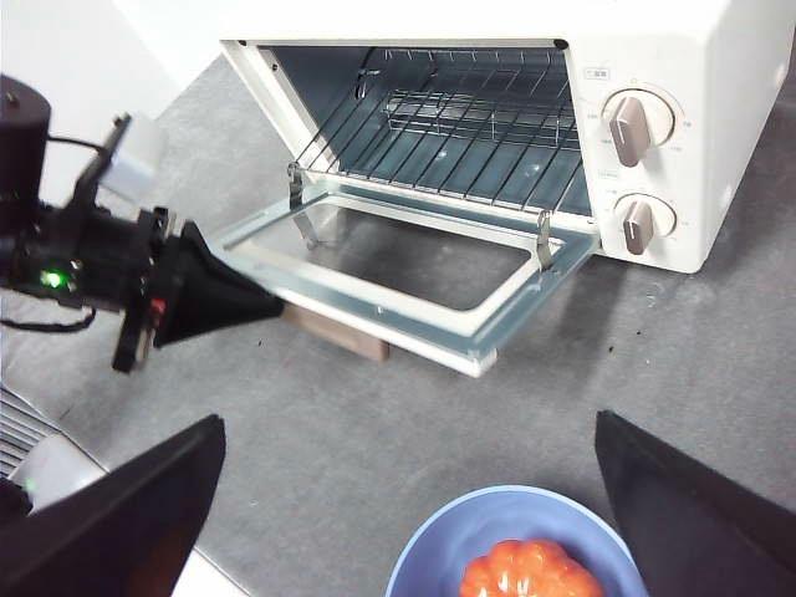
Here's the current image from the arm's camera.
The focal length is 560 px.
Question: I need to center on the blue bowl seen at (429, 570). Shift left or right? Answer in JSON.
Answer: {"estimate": "right"}

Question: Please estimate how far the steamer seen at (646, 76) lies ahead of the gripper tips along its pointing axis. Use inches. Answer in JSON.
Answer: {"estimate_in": 7}

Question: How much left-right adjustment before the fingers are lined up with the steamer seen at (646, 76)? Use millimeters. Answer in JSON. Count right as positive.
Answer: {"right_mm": 112}

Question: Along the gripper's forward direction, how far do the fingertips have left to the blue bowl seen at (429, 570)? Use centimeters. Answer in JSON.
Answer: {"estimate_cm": 13}

